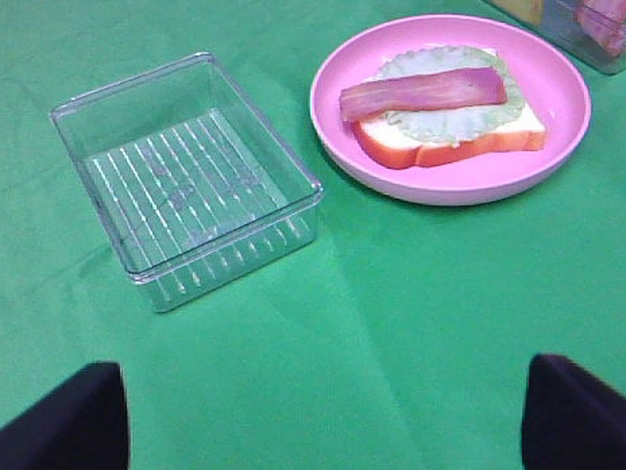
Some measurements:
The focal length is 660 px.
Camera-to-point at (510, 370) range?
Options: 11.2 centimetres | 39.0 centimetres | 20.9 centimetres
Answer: 39.0 centimetres
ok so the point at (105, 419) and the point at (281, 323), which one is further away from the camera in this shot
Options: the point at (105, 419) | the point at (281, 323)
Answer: the point at (281, 323)
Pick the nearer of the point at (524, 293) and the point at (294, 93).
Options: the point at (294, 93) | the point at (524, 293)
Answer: the point at (524, 293)
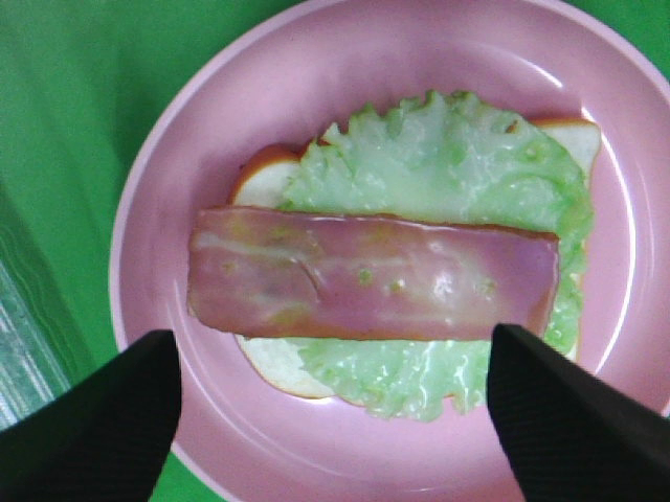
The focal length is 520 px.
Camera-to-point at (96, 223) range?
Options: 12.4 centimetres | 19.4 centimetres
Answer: 19.4 centimetres
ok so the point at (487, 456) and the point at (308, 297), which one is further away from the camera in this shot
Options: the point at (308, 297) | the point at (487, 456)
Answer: the point at (487, 456)
